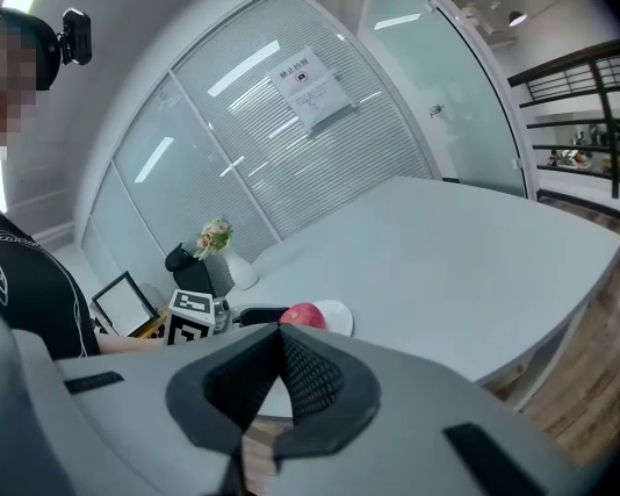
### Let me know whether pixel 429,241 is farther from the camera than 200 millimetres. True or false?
True.

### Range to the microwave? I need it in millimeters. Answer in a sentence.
I can't tell, because I don't see any microwave.

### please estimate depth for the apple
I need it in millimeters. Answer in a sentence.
The depth is 263 millimetres.

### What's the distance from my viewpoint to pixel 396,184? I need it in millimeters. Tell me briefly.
Looks like 826 millimetres.

